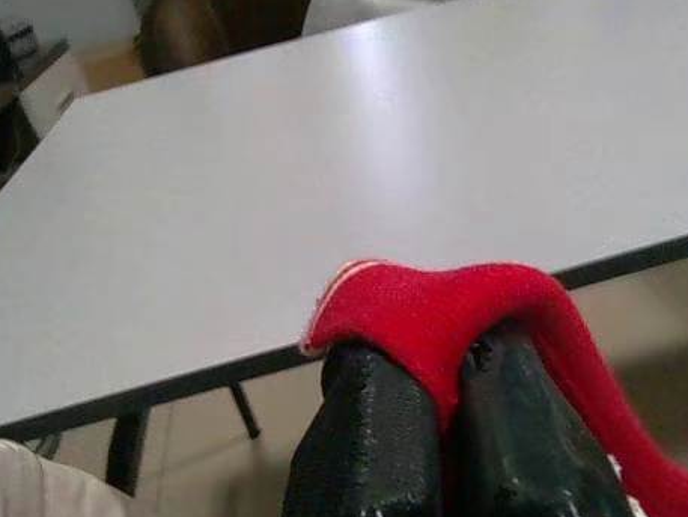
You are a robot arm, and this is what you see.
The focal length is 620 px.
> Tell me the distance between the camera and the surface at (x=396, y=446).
Depth: 0.063 meters.
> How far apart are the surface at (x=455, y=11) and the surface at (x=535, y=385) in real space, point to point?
About 0.854 meters.
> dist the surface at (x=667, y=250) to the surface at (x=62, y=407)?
The distance is about 0.333 meters.
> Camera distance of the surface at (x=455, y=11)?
That's 0.836 meters.
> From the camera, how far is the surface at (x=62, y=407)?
0.337 meters, roughly.
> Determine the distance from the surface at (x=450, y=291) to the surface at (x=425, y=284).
Approximately 0.004 meters.
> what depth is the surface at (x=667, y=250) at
I'd say 0.312 meters.
